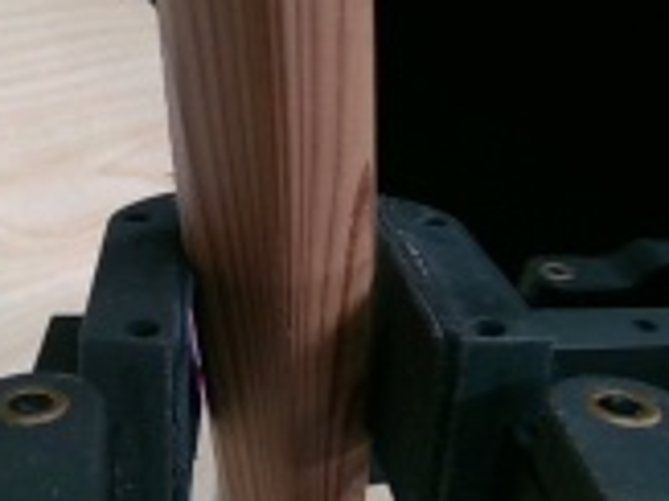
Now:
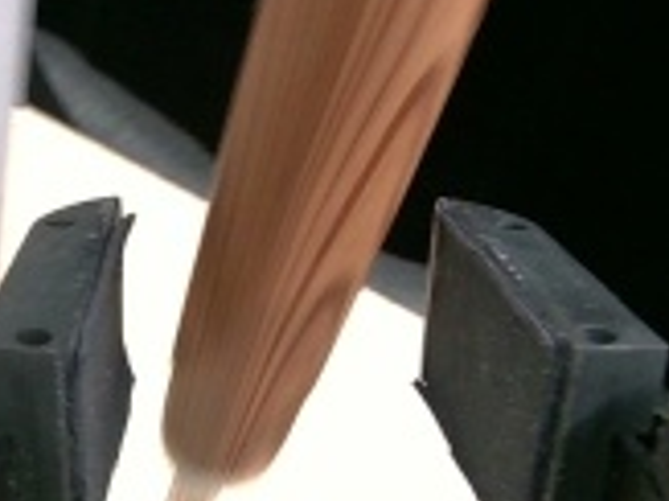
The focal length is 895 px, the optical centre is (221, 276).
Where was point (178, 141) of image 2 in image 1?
hidden
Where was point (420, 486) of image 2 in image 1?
hidden
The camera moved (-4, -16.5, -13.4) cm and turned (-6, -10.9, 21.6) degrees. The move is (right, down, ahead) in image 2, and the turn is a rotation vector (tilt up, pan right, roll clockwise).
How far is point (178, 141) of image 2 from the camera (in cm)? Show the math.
In image 1: hidden, so can't triangulate
Depth by eye ≈ 150.1 cm
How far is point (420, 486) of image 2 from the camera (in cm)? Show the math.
In image 1: hidden, so can't triangulate
Depth by eye ≈ 49.5 cm
